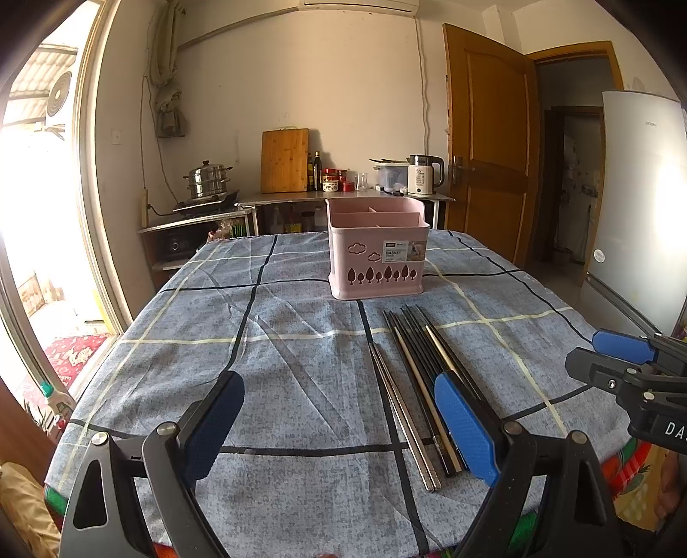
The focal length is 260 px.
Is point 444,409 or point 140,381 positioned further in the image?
point 140,381

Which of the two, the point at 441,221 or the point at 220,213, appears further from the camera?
the point at 441,221

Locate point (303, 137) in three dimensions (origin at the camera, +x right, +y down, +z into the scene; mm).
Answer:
(-238, -1053, 1468)

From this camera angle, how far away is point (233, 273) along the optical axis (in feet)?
1.603

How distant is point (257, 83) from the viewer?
127.4 centimetres

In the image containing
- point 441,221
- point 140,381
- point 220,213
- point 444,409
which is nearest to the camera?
point 444,409

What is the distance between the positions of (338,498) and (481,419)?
13.7cm

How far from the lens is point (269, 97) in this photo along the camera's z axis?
4.403ft

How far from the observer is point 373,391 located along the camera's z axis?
245 millimetres

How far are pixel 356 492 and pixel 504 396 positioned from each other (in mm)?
173

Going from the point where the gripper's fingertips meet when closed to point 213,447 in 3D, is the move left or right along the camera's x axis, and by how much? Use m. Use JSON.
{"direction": "left", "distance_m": 0.043}

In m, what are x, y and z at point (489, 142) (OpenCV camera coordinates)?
(0.941, -0.999, 1.254)

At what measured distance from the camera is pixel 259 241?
0.663 m

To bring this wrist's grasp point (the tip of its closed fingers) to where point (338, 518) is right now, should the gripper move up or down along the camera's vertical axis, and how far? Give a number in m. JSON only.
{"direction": "down", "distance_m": 0.115}

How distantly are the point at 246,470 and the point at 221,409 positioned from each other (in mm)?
127

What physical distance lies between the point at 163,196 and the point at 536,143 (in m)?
2.631

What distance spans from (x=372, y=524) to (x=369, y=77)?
2067 mm

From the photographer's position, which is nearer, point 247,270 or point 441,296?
point 441,296

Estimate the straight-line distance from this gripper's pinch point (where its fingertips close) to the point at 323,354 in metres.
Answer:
0.163

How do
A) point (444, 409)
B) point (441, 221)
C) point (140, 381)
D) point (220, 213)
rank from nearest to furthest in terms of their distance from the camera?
point (444, 409)
point (140, 381)
point (220, 213)
point (441, 221)

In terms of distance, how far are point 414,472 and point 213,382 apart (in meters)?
0.208

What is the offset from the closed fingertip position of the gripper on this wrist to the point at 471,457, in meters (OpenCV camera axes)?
(0.044, 0.018, -0.062)

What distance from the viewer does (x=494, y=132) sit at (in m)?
1.218

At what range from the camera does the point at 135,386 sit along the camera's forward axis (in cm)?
22.8

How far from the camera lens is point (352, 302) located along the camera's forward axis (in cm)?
38.5

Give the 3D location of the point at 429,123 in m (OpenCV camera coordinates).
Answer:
(0.633, -1.263, 1.502)

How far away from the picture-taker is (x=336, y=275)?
1.306 ft
